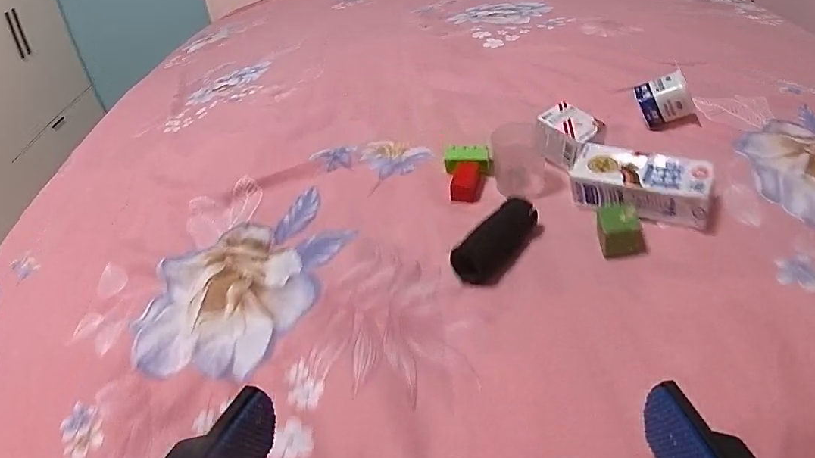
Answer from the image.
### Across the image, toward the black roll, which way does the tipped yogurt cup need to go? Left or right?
left

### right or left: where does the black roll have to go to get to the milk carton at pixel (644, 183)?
right

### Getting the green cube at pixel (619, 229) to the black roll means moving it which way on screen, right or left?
left

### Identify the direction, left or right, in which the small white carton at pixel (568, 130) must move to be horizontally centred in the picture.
left

